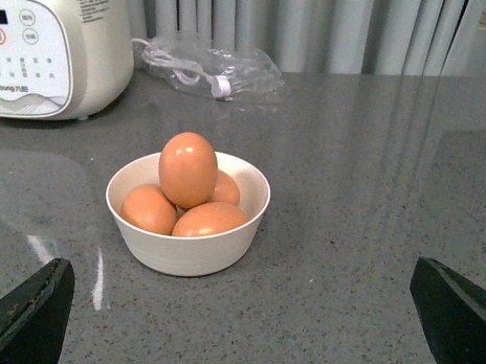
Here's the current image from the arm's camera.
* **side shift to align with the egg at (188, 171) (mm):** 17 left
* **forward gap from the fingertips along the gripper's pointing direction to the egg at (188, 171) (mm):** 175
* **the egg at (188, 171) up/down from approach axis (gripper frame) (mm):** 71 down
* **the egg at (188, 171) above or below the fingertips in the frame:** above
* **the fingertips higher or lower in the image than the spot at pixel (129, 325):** higher
